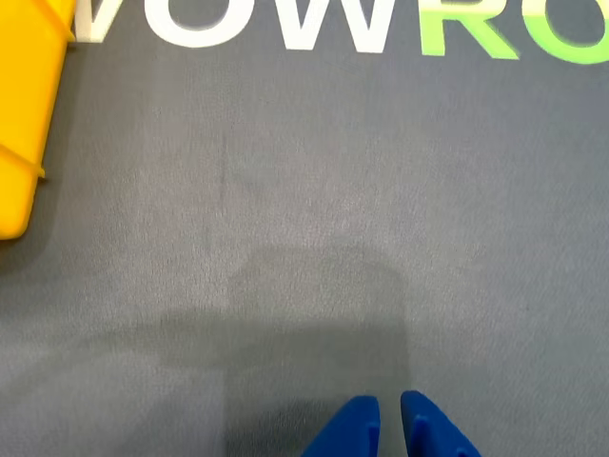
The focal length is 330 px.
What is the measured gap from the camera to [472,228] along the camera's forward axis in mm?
125

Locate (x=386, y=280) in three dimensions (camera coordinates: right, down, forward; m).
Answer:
(0.031, 0.017, 0.121)

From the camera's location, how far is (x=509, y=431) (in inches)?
4.36

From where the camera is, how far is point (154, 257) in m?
0.122

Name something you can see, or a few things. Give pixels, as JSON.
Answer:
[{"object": "yellow bin", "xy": [21, 114]}]

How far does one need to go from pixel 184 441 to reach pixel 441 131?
0.147m

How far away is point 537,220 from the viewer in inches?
4.97

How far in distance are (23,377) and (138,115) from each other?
0.340 ft

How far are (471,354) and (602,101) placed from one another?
0.398 feet

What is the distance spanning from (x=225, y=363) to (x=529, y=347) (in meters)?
0.107

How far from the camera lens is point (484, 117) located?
135 millimetres

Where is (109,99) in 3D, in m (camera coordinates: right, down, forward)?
(-0.078, -0.054, 0.135)

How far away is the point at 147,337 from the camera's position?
116 mm

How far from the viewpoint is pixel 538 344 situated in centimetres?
11.7

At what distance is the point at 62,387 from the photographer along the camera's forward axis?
0.366 ft
